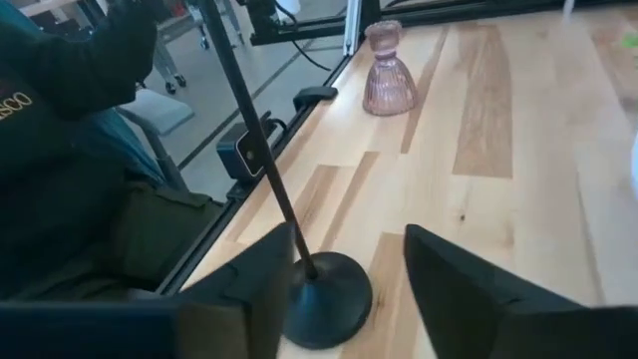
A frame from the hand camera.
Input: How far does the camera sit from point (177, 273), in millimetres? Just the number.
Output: 266
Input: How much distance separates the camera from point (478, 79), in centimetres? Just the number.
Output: 37.8
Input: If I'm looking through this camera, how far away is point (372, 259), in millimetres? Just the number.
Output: 230
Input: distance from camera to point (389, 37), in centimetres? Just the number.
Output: 33.6
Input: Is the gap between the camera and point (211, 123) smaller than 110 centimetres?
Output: no
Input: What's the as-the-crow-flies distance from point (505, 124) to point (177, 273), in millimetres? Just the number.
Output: 325
